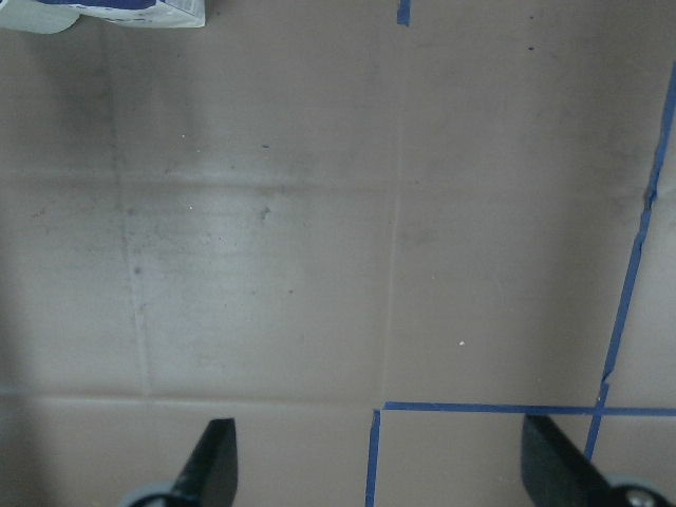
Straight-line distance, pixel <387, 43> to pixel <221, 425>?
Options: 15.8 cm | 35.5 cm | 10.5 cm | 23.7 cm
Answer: 35.5 cm
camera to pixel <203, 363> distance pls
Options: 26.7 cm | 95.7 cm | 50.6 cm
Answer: 50.6 cm
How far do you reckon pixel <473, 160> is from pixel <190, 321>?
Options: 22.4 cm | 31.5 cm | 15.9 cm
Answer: 31.5 cm
